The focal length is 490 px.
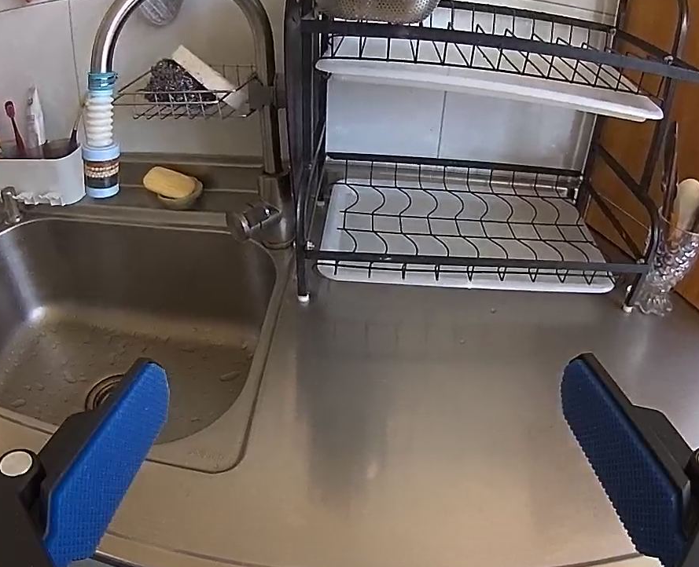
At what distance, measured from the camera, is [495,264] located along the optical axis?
493 mm

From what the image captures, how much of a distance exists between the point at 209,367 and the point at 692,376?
69.0cm

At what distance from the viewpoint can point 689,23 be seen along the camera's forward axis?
0.424m

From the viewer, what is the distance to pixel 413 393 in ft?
1.496

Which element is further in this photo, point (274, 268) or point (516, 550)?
point (274, 268)

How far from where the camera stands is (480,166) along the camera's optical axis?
0.692m

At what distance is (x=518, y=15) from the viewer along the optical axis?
553 mm

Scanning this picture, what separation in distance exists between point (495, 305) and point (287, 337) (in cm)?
24.4

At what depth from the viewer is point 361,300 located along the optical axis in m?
0.562

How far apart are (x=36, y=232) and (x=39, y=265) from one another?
0.063 m

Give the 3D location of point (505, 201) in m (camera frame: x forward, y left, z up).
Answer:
(0.673, -0.228, 0.117)

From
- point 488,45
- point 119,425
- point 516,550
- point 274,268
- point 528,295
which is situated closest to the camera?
point 119,425

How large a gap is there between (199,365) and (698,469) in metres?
0.763

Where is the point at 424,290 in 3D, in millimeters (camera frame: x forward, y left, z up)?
(575, -90, -9)

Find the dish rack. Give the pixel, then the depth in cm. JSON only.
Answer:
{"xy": [470, 159], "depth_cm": 70.5}

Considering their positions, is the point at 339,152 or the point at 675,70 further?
the point at 339,152

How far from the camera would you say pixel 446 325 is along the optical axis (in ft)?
1.744

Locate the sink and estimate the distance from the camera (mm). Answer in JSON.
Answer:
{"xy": [85, 301], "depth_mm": 795}

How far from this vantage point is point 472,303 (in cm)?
55.8
